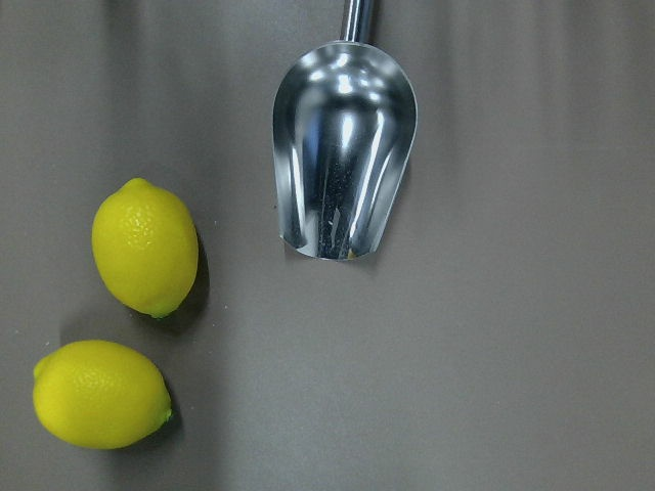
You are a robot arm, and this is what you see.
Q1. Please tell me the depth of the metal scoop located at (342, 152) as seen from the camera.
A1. 328 mm

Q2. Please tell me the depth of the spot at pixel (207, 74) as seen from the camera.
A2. 354 mm

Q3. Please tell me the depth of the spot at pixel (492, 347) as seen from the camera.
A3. 367 mm

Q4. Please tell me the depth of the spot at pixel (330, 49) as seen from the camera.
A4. 308 mm

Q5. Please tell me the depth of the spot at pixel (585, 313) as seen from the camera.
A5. 369 mm

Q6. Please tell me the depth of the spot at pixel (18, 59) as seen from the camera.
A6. 350 mm

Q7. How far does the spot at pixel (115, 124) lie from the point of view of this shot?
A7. 353 mm

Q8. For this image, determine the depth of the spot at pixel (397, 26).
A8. 356 mm

